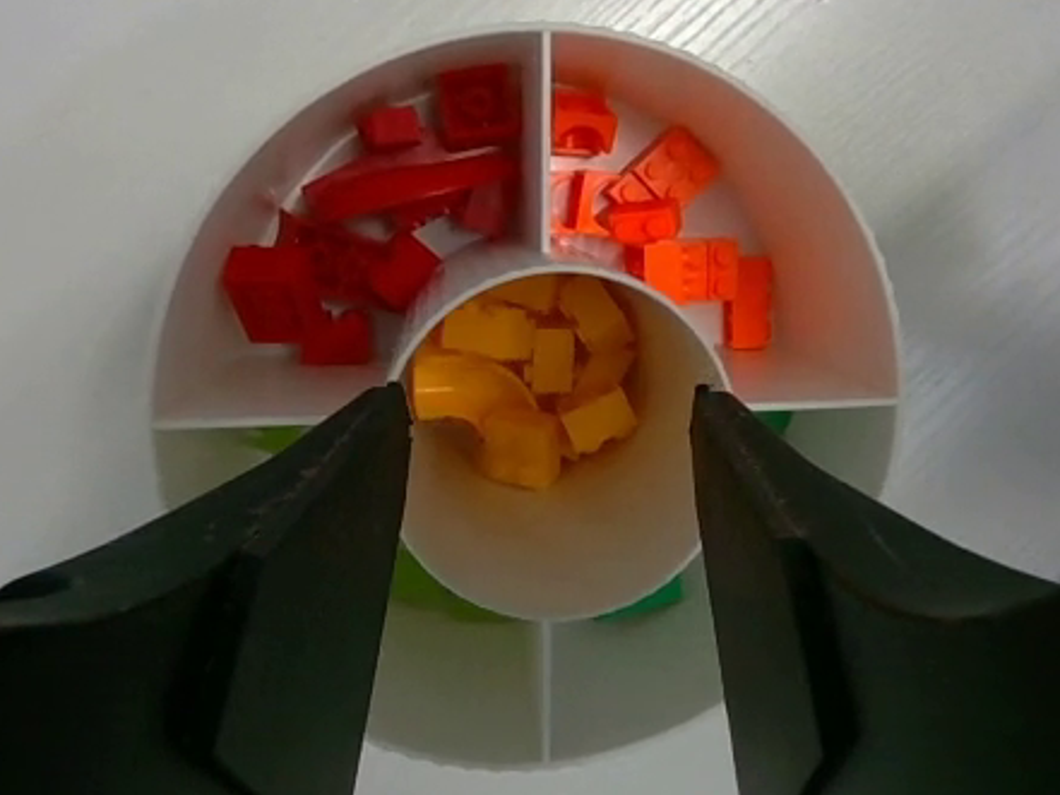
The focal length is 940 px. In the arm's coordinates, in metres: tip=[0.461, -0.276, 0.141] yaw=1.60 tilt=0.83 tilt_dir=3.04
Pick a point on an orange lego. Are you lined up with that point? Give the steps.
Orange lego: at (582, 116)
Where the gripper would land if lowered vertically: (516, 356)
Offset right in the picture ~ 0.017 m
Offset up in the picture ~ 0.056 m
Picture right, in the arm's axes = (cos(yaw), sin(yaw)) = (cos(1.60), sin(1.60)) = (-0.029, 1.000)
Picture up, in the arm's axes = (-sin(yaw), cos(yaw)) = (-1.000, -0.029)
Move = offset right * picture right + offset up * picture up = 0.017 * (-0.029, 1.000) + 0.056 * (-1.000, -0.029) = (-0.056, 0.015) m
New position = tip + move = (0.461, -0.276) + (-0.056, 0.015) = (0.405, -0.261) m
Distance to move = sqrt((-0.056)**2 + 0.015**2) = 0.058 m
Lined up (within 0.02 m)? 0.058 >= 0.02, so no
